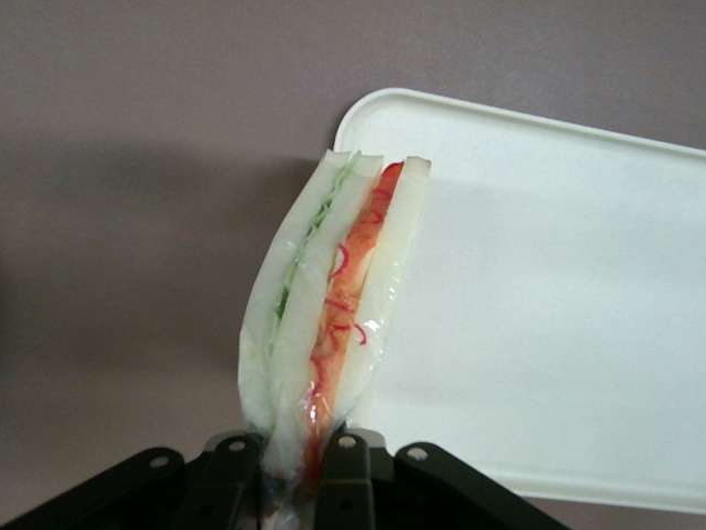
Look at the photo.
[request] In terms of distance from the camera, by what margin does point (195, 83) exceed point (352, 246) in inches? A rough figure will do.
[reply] By about 4 in.
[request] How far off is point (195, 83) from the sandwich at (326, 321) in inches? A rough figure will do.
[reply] roughly 7 in
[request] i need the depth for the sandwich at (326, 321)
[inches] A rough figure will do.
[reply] I'd say 5 in.
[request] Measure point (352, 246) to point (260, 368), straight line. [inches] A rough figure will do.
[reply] That's roughly 2 in.
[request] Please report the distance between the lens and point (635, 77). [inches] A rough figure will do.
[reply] 10 in.
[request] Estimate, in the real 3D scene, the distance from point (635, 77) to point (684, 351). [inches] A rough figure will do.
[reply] About 8 in, straight-line.
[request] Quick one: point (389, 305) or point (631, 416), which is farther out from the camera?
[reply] Point (631, 416) is more distant.
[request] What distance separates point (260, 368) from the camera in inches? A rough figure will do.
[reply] Estimated at 5 in.
